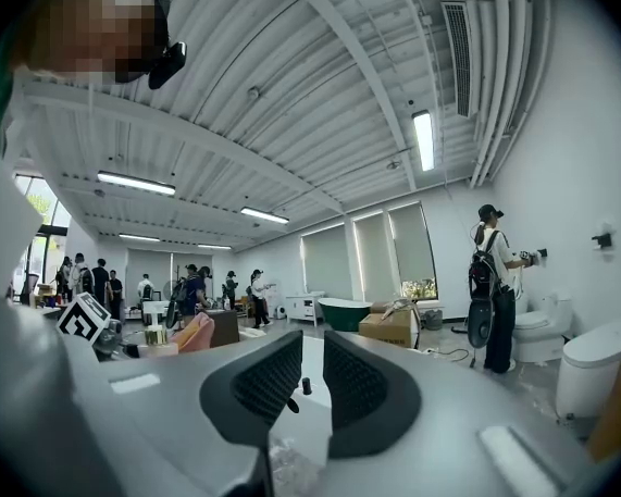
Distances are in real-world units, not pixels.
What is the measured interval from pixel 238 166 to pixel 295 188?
0.979 meters

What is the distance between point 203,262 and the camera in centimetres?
478.0

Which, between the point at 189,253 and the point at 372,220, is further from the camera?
the point at 189,253

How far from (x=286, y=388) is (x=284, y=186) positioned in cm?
317.1

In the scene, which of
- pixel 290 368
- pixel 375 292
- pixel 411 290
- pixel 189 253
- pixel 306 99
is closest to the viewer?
pixel 290 368

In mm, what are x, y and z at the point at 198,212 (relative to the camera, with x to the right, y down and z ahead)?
(-2560, -827, 3308)

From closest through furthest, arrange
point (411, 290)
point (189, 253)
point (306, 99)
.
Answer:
point (306, 99) → point (411, 290) → point (189, 253)

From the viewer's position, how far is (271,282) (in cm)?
540.4

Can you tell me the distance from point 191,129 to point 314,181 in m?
2.073

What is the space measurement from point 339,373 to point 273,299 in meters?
5.030

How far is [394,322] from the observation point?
1928 millimetres

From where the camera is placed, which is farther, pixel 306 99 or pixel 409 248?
pixel 409 248

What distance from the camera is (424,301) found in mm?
2922

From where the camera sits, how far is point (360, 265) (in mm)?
3852

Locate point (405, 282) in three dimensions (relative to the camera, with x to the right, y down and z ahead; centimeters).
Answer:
(206.8, 73.4, 325.3)

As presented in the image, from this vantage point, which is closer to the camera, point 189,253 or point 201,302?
point 201,302

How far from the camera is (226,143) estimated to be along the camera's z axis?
1702 millimetres

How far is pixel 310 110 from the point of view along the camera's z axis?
1.497 m

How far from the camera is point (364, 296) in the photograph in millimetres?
3715

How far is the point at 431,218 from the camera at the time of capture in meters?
2.971

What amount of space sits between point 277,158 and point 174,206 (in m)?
2.522

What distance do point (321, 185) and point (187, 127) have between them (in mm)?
2266

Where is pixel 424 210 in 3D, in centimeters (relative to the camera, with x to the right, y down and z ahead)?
(244.3, -82.5, 305.8)
